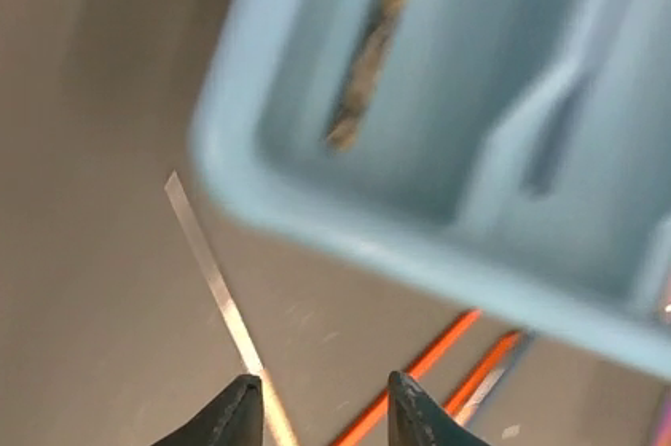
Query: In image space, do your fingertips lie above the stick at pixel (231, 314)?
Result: No
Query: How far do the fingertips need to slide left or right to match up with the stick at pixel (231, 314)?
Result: Left by 1.8 inches
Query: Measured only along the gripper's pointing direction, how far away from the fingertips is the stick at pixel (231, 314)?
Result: 4.4 inches
